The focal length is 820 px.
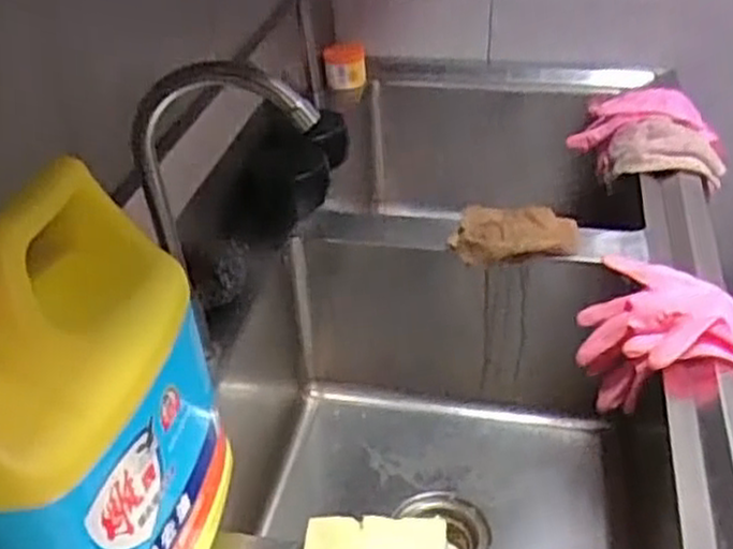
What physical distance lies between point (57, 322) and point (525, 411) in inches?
28.37

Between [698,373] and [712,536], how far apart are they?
0.19 metres

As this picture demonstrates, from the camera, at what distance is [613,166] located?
1120 millimetres

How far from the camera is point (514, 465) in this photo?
39.39 inches

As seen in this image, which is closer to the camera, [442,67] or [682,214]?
[682,214]

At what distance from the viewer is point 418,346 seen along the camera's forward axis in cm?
106.8

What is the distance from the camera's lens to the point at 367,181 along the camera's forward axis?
1604 millimetres

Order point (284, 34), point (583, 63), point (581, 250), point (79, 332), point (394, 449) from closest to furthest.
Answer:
point (79, 332) → point (581, 250) → point (394, 449) → point (284, 34) → point (583, 63)

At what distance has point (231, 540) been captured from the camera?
2.111 ft

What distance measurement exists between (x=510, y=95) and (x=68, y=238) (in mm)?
1053

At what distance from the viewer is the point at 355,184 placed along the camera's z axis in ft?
5.25

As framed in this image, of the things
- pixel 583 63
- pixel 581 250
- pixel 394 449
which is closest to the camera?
pixel 581 250

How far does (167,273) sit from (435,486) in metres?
0.56

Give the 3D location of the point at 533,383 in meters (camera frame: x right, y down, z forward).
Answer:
(0.219, 0.142, 1.063)

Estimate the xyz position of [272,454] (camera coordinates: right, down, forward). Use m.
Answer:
(-0.131, 0.250, 1.143)

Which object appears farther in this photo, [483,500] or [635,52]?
[635,52]

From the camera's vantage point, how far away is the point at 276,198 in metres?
1.00

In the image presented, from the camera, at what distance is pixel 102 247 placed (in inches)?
19.83

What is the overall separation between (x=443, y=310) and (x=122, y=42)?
52.6 cm

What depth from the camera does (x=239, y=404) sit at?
3.670 feet

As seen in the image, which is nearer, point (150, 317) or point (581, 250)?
point (150, 317)

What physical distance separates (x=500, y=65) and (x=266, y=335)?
64.7cm

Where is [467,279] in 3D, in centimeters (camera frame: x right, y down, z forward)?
(12.4, 0.6, 100.3)
